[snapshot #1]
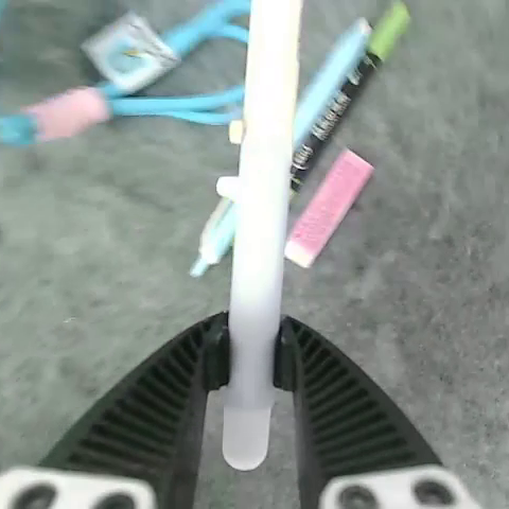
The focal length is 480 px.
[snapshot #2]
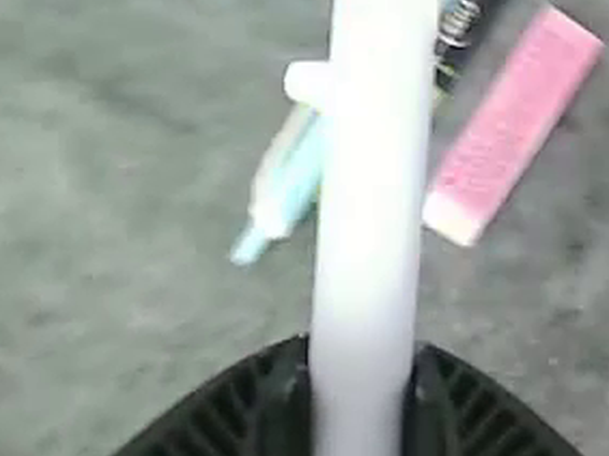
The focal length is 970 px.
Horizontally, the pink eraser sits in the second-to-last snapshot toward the right.
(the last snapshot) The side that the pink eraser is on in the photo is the right.
